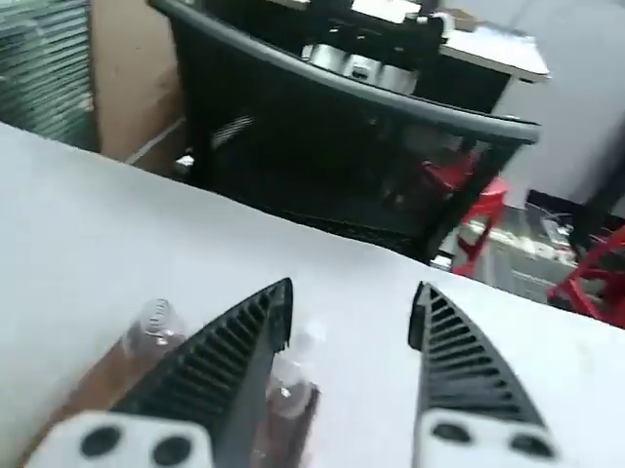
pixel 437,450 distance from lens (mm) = 71
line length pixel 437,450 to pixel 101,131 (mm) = 1277
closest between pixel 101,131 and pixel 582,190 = pixel 101,131
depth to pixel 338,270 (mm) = 516
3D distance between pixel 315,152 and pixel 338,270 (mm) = 234
